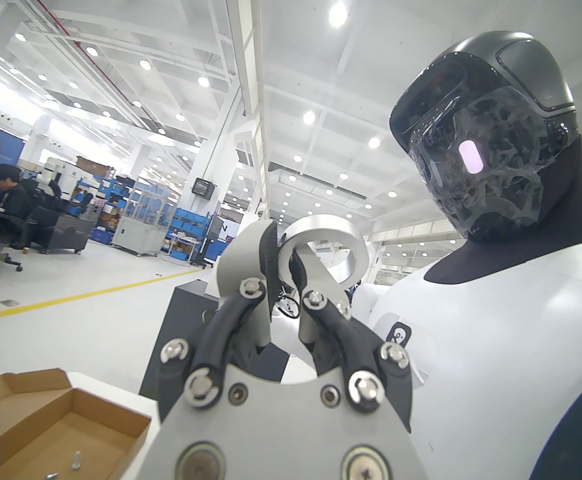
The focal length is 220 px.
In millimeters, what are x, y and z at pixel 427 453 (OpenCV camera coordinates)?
(119, 175, 163)

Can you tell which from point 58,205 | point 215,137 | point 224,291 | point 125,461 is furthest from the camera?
point 215,137

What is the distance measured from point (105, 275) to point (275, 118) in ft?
16.004

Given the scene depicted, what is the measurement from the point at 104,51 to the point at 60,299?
564.2cm

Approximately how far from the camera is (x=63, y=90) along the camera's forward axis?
17.417 feet

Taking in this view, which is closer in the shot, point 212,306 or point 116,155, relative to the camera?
point 212,306

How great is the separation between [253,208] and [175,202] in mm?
2528

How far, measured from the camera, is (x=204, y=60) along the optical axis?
4.145 meters

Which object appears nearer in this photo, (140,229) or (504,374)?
(504,374)

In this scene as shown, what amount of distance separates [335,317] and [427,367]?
0.563 feet

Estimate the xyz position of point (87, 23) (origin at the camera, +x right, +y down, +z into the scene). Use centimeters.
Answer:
(-391.9, -439.3, 371.8)

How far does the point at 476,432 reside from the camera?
5.56 inches

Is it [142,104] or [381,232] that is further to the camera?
[381,232]

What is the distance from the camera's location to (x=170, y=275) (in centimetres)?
489.1

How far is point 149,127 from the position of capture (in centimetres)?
673.6

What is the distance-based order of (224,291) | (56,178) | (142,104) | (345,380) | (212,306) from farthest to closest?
(142,104)
(56,178)
(212,306)
(224,291)
(345,380)

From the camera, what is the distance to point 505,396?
13.7 cm

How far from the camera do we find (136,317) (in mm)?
2568

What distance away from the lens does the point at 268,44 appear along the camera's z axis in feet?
11.520

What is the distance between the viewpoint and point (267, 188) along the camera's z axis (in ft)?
25.889

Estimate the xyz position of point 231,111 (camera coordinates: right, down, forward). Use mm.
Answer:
(-1237, -3118, 5062)

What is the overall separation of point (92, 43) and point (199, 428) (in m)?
7.041

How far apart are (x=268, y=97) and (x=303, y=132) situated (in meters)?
1.174
